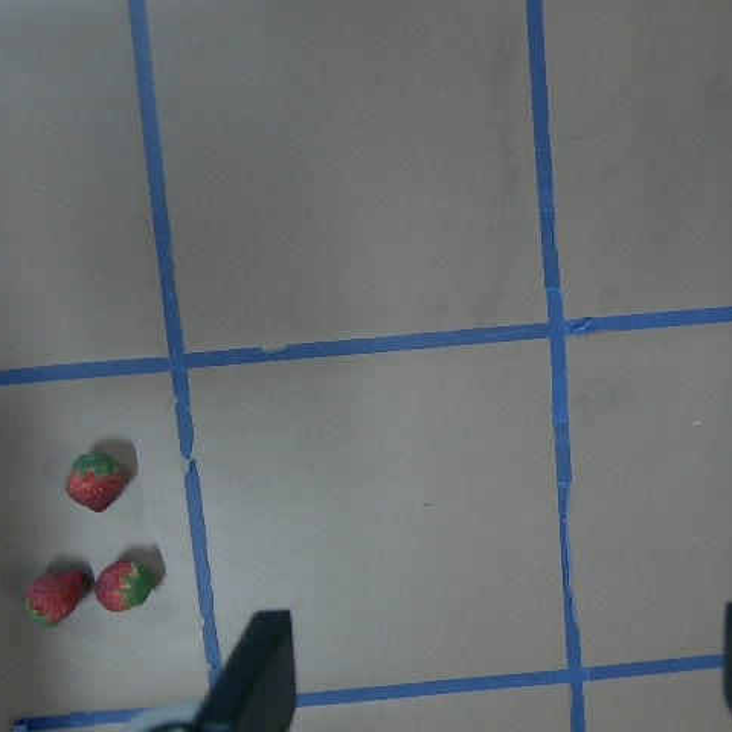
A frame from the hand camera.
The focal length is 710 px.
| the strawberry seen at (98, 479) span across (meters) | 0.032 |
